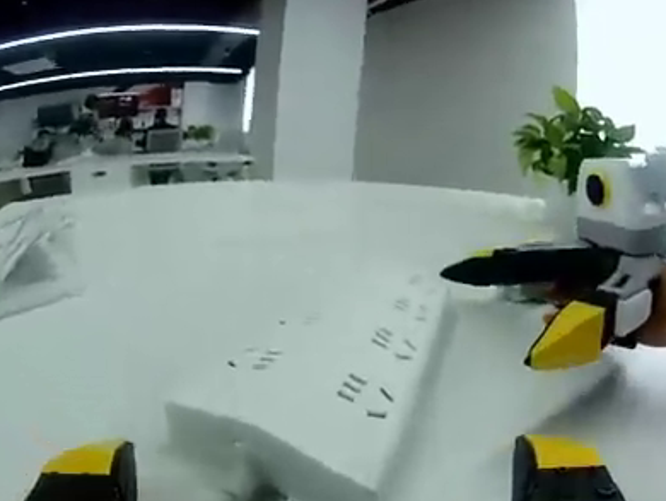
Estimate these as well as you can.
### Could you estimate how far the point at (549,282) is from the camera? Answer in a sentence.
In camera coordinates, the point at (549,282) has a depth of 9.9 inches.

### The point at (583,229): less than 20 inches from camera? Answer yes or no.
yes

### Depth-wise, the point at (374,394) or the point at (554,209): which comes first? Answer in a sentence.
Looking at the point at (374,394) and the point at (554,209), what sits nearer the lens is the point at (374,394).

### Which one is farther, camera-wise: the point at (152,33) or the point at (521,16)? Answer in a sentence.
Between the point at (152,33) and the point at (521,16), the greater distance from the camera belongs to the point at (152,33).

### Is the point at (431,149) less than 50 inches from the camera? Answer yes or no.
no

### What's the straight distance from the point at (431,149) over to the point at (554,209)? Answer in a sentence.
The estimated distance from the point at (554,209) to the point at (431,149) is 94.4 inches.

